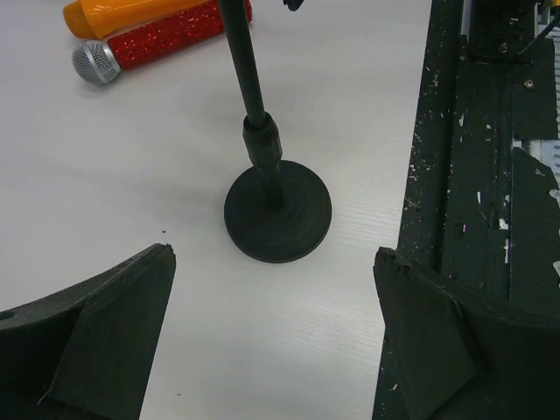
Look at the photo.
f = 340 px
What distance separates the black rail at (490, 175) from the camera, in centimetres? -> 35.1 cm
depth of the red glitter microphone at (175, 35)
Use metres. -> 0.427 m
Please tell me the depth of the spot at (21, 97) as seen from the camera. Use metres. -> 0.446 m
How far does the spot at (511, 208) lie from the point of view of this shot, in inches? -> 13.2 in
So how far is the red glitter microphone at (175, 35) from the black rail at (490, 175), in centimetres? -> 40.1 cm
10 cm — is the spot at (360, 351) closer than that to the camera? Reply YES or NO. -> NO
